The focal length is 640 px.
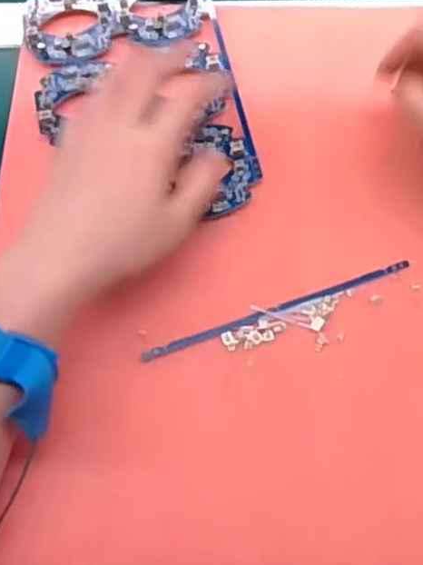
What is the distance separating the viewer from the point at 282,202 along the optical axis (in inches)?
16.10

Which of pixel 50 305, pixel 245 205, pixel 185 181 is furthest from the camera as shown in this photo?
pixel 245 205

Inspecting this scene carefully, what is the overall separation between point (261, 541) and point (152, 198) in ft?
0.635

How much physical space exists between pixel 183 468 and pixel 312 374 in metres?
0.090

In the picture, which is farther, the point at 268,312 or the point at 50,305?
the point at 268,312

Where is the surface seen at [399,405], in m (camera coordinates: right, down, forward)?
(0.107, 0.070, 0.360)

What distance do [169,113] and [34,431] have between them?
184mm

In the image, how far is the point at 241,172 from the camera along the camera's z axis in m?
0.414

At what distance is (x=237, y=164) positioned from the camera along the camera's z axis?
415 millimetres

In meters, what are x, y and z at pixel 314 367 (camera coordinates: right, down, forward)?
(0.060, 0.049, 0.371)

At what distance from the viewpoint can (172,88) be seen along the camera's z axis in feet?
1.211

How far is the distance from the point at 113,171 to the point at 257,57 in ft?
0.537

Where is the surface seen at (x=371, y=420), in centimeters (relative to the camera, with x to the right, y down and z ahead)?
(9.1, 7.8, 36.0)

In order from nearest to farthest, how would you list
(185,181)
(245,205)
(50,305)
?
(50,305) → (185,181) → (245,205)

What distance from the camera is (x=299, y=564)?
0.336 meters

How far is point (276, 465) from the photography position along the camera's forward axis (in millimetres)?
357

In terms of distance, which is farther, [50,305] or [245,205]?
[245,205]

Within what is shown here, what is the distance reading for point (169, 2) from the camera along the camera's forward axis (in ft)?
1.548

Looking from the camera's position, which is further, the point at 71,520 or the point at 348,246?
the point at 348,246

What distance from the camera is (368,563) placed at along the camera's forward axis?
33.4cm

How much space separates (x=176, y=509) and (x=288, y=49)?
0.308 metres

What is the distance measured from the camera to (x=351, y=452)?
14.04 inches

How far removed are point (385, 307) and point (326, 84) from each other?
0.521 feet
